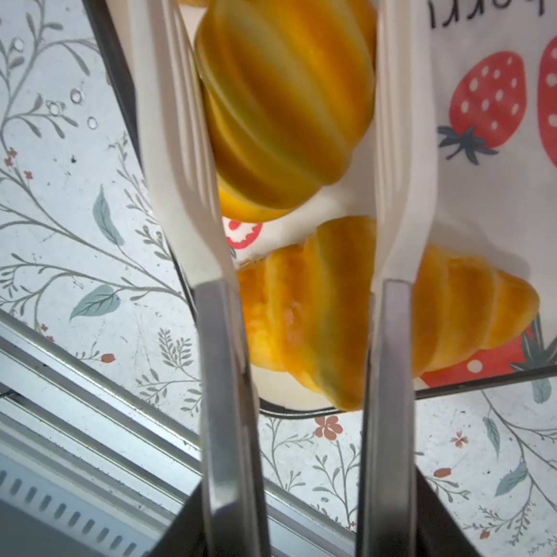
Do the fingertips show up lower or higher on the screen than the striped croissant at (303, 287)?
Lower
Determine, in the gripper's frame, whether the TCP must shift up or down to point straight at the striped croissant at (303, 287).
Up
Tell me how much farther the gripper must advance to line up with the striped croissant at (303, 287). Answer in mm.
Approximately 47 mm
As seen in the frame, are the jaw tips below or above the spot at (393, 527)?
Above
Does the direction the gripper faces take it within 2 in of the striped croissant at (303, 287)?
Yes
